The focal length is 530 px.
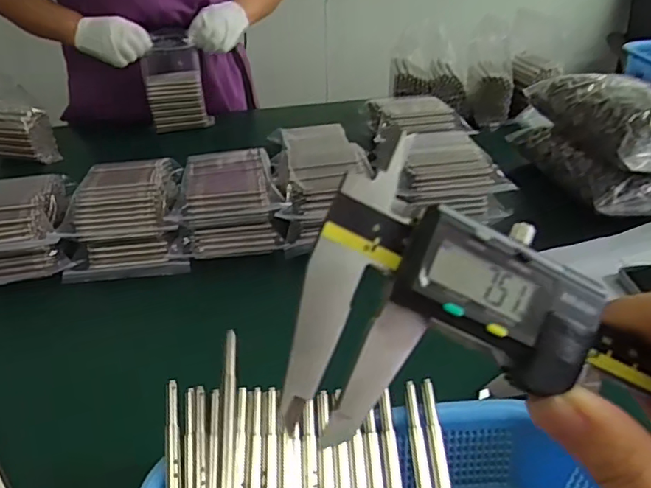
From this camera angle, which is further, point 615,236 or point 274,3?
point 274,3

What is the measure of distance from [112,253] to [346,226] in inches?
22.23

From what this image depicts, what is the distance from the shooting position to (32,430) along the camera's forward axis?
641 mm

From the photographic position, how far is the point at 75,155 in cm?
112.6

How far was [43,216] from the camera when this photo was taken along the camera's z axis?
2.045ft

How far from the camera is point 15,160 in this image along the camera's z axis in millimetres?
916

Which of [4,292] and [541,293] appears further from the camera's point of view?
[4,292]

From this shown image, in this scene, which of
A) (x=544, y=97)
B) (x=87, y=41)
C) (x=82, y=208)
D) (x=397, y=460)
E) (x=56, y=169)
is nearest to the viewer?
(x=397, y=460)

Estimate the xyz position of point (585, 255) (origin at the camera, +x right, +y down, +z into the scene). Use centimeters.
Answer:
(31.9, 1.4, 67.9)

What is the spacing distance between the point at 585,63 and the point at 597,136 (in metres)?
1.677

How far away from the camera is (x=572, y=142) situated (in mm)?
752

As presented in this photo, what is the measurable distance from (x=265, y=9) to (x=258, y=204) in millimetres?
657

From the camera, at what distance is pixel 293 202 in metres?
0.634

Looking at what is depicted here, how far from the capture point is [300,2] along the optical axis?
200.5cm

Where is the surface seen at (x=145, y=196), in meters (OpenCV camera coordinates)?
(-0.219, -0.058, 0.631)

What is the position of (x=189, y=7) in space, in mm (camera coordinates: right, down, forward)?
(-247, -431, 947)

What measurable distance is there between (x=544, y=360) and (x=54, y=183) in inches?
27.31

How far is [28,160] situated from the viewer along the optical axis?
91.7 cm

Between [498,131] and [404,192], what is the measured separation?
41.7cm

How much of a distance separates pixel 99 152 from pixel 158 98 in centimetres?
22.0

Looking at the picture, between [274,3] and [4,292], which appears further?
[274,3]

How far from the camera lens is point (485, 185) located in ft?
2.209

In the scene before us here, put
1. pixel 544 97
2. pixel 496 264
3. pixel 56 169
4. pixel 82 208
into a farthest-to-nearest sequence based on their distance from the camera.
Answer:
1. pixel 56 169
2. pixel 544 97
3. pixel 82 208
4. pixel 496 264
